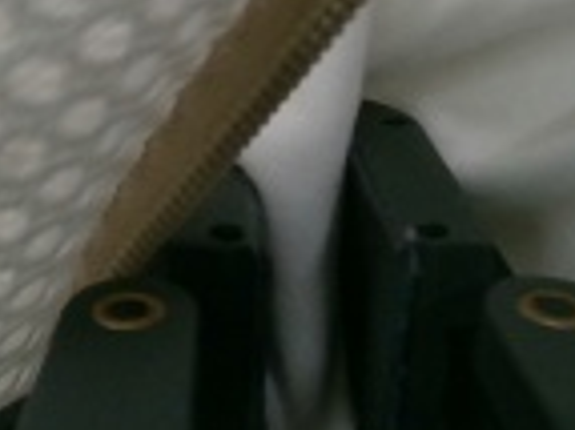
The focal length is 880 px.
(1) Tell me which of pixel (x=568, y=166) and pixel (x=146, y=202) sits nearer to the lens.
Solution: pixel (x=146, y=202)
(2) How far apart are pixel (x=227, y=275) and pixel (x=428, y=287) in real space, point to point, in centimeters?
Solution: 1.7 centimetres
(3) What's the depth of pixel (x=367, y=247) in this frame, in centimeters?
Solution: 8.4 centimetres
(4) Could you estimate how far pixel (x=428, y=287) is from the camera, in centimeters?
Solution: 7.6 centimetres
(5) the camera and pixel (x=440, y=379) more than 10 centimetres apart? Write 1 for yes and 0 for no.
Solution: 0
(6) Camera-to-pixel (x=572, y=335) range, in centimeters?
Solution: 7.0 centimetres
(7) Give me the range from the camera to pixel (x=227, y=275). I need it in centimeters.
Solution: 7.9 centimetres
